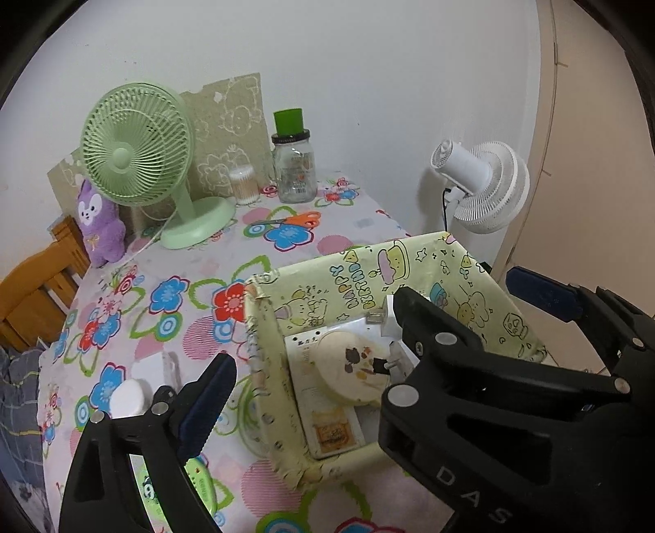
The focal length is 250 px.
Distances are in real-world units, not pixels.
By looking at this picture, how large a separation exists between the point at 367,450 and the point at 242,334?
208 mm

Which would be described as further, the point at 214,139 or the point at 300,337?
the point at 214,139

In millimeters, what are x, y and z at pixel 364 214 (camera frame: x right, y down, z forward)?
(60, -129, 435)

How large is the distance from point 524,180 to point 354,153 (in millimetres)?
454

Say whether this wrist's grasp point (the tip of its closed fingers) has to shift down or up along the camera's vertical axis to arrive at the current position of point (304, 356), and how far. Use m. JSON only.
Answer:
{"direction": "down", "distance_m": 0.029}

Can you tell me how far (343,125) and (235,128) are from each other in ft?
0.848

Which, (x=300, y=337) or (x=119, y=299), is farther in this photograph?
(x=119, y=299)

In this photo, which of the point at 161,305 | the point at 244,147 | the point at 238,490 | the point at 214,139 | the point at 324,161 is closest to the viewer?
the point at 238,490

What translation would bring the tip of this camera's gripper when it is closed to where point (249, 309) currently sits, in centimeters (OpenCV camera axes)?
(-5.7, -1.9, 4.2)

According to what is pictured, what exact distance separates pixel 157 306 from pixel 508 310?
428 millimetres

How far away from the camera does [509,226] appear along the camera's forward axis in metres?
0.979

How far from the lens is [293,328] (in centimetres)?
24.3

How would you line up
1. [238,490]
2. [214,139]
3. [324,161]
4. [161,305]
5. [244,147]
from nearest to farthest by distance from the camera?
[238,490] → [161,305] → [214,139] → [244,147] → [324,161]

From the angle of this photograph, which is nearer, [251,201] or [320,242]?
[320,242]

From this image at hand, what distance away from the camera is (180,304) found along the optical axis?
315mm

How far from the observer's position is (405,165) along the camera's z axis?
661mm

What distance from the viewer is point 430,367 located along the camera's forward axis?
0.064m

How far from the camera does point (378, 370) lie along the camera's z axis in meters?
0.215

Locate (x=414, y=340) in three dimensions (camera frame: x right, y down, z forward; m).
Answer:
(0.030, 0.019, 0.086)

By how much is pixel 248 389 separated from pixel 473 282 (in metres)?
0.236

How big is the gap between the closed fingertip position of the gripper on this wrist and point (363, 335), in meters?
0.133

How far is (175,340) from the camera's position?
0.272 meters

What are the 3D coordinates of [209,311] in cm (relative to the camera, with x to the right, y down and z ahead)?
(-15.8, 3.3, 30.2)

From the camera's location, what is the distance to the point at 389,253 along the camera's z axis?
0.218m

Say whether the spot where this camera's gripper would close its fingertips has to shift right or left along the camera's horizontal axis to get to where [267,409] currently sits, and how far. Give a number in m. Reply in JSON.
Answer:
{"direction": "left", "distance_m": 0.035}

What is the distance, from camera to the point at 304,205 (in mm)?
473

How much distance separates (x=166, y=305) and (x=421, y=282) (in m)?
0.347
